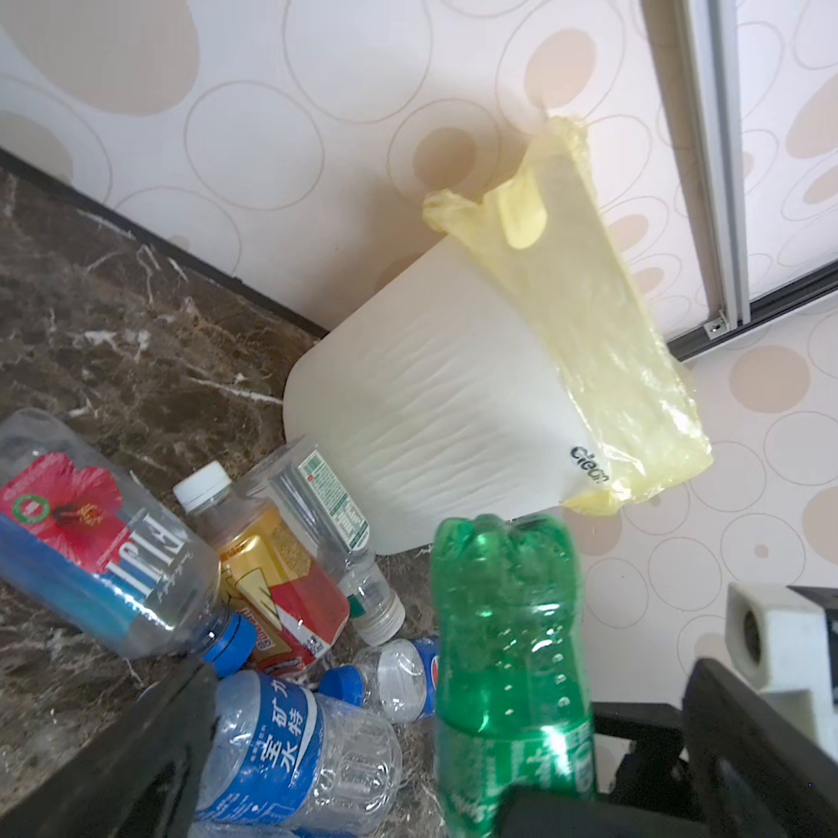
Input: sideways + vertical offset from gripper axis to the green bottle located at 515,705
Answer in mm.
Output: right: 25 mm, then down: 70 mm
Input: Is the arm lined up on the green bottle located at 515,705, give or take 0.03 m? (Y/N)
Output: N
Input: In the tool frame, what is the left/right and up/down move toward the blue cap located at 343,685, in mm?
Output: left: 70 mm, then down: 213 mm
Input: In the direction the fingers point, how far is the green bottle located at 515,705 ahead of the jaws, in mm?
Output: 43 mm
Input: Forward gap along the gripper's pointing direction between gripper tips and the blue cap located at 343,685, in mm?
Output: 153 mm
